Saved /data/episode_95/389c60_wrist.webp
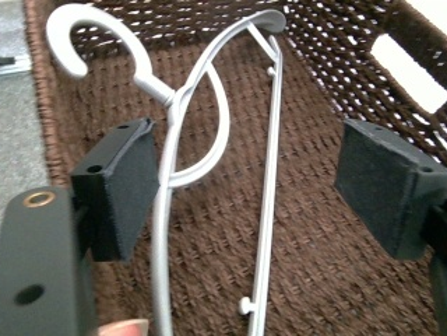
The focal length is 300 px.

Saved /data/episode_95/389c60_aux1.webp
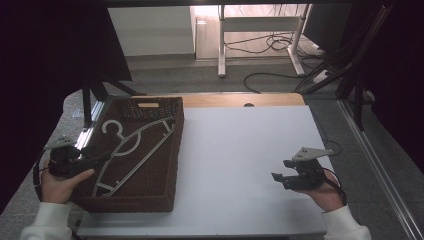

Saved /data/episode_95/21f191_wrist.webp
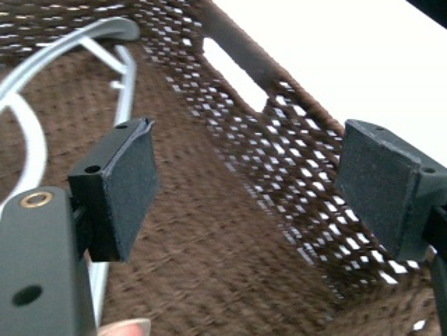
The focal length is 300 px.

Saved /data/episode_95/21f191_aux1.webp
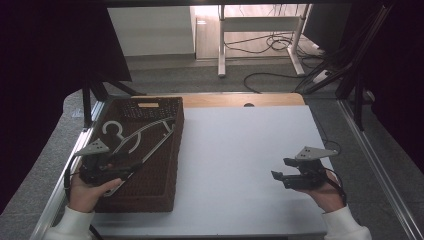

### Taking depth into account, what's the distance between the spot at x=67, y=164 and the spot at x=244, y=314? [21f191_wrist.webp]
187mm

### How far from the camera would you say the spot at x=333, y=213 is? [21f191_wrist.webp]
208mm

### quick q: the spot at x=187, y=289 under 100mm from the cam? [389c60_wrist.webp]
No

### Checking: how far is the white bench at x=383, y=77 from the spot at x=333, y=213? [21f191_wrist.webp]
306mm

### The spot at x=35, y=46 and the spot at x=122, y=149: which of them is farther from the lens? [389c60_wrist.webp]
The spot at x=35, y=46

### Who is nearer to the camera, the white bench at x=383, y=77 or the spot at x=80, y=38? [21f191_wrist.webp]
The spot at x=80, y=38

